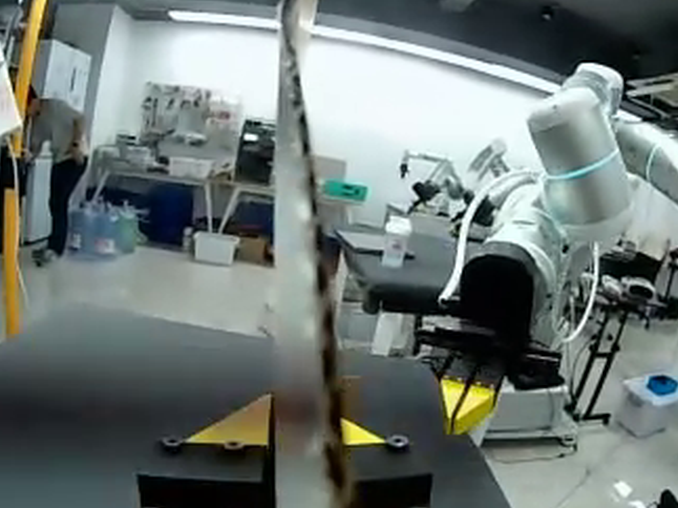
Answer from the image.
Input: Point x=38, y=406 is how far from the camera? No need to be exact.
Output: about 0.4 meters
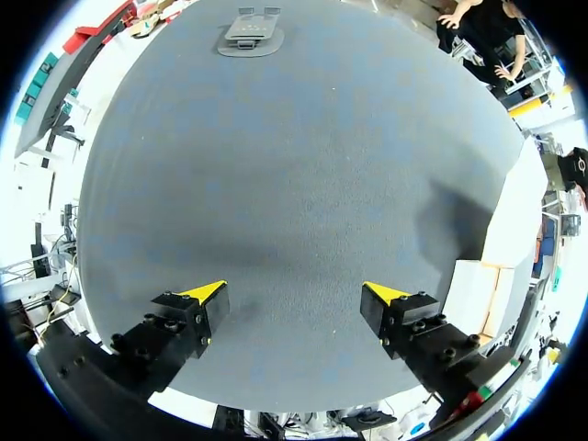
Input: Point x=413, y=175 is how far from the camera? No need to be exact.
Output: about 0.2 meters
